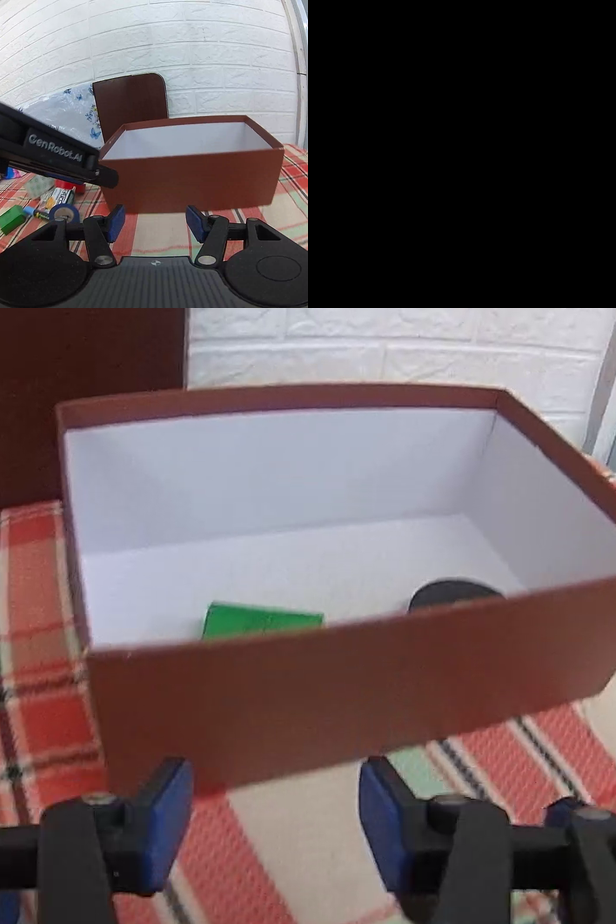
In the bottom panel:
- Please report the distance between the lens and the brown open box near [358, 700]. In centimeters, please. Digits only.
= 25.7
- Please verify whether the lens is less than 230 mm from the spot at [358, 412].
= no
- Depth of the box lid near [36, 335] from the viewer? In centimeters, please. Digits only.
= 36.9
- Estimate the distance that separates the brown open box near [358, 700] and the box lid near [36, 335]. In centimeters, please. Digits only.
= 31.3
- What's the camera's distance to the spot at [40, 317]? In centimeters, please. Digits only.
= 36.4
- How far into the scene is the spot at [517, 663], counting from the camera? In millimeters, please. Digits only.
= 284
